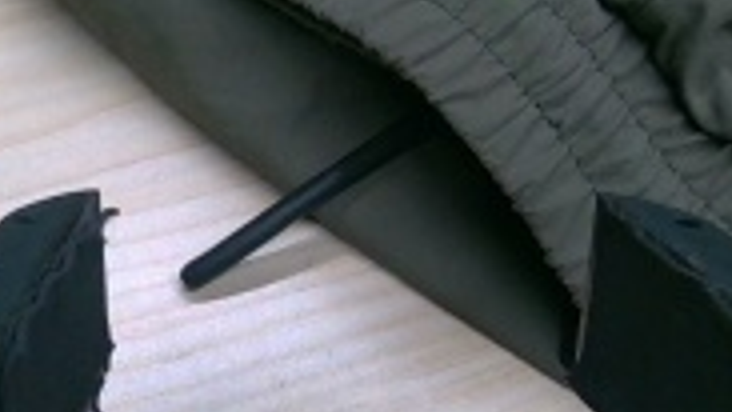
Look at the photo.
Q1. what is distance of the waistband at (470, 38) to the camera
(in inches) A rough figure will do.
A1. The estimated depth of the waistband at (470, 38) from the camera is 6in.

Q2. what is distance of pixel (630, 290) to the camera
(in inches) A rough figure will do.
A2. The estimated depth of pixel (630, 290) from the camera is 4in.

Q3. what is distance of pixel (614, 286) to the camera
(in inches) A rough figure will do.
A3. The estimated depth of pixel (614, 286) from the camera is 4in.

Q4. what is distance of pixel (438, 122) to the camera
(in inches) A rough figure will do.
A4. The estimated depth of pixel (438, 122) from the camera is 7in.

Q5. what is distance of pixel (638, 186) to the camera
(in inches) A rough figure will do.
A5. The estimated depth of pixel (638, 186) from the camera is 7in.

